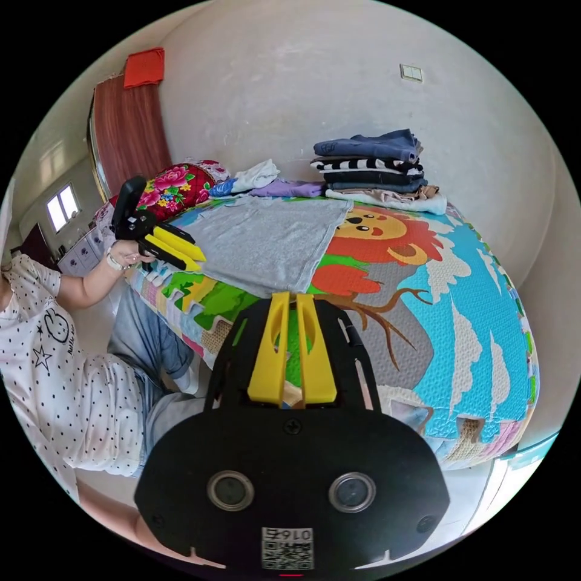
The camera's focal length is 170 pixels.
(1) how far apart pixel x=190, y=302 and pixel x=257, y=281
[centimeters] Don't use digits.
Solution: fifteen centimetres
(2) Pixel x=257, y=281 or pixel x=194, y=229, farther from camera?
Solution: pixel x=194, y=229
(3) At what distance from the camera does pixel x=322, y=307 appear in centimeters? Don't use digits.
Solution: ten centimetres
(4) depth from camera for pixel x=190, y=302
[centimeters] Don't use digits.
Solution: thirty-one centimetres
